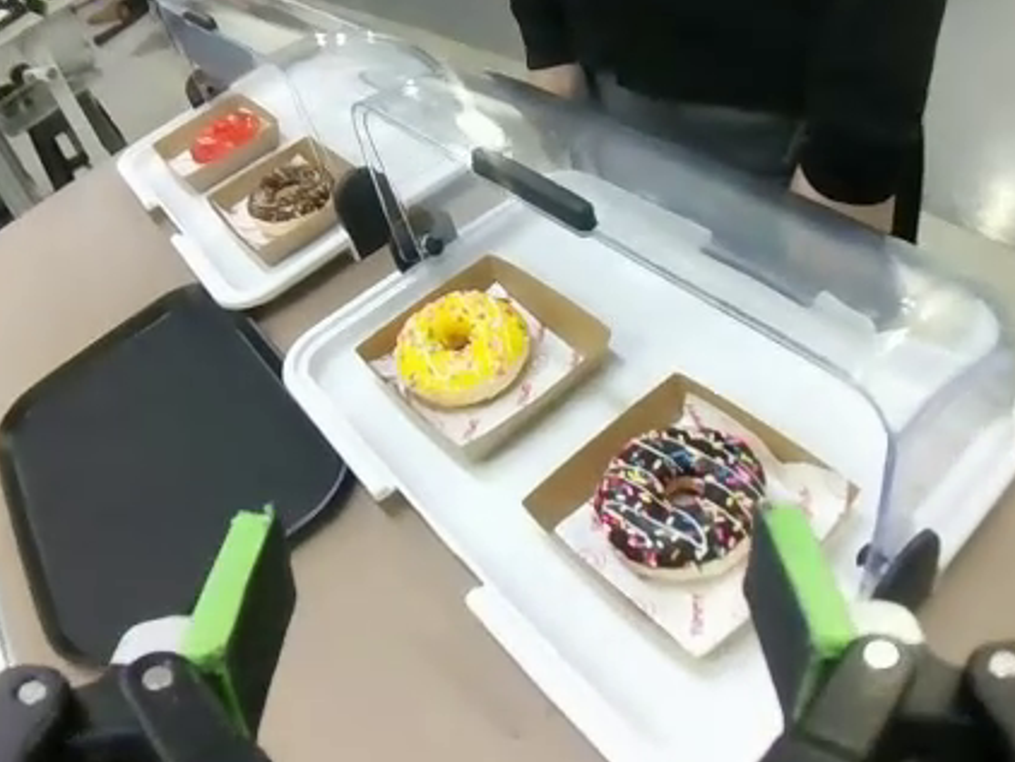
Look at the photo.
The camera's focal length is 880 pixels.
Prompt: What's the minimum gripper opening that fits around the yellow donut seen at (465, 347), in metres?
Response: Around 0.09 m

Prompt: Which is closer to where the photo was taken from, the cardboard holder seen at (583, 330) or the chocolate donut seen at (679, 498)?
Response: The chocolate donut

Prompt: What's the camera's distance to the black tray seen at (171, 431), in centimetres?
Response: Around 69 cm

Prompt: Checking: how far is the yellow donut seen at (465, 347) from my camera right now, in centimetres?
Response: Around 59 cm

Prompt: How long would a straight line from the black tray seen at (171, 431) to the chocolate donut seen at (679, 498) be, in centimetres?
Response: Around 44 cm

